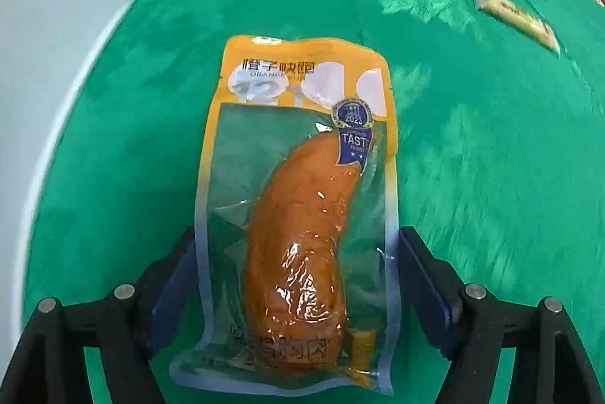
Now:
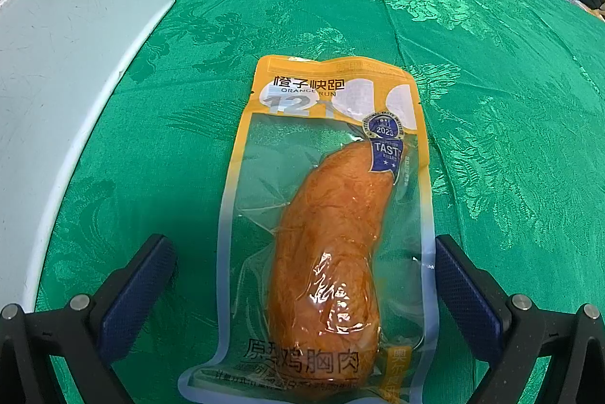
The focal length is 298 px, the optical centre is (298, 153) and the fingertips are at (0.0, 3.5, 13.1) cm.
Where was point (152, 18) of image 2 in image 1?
[115, 13]
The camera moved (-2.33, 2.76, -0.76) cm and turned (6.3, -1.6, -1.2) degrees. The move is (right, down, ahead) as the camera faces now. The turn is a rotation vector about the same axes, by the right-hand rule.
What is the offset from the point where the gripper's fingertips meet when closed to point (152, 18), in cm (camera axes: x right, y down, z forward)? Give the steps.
Match in image 1: (115, 13)
Lens distortion: too large to triangulate
Estimated depth ≈ 21.3 cm
Right of the camera ≈ -12.5 cm
Down from the camera ≈ -11.5 cm
Offset = (right, down, depth) - fingertips = (-12.5, -11.5, 21.3) - (0.0, 3.5, 13.1) = (-12.5, -15.0, 8.2) cm
Would the fingertips close on that exact spot? no
